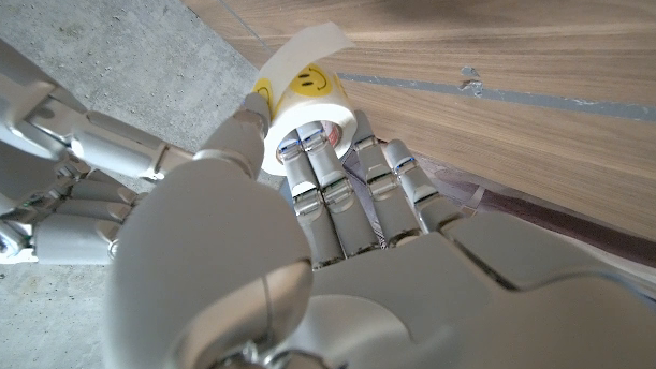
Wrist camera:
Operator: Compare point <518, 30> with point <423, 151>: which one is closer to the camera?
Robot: Point <518, 30>.
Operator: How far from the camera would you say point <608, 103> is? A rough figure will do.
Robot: Roughly 190 mm.
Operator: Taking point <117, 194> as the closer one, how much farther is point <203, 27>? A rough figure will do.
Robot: Roughly 439 mm.
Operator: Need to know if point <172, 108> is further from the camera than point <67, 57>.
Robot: Yes.
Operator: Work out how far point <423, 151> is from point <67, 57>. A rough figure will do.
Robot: Roughly 767 mm.
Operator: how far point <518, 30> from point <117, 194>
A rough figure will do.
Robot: Roughly 315 mm.
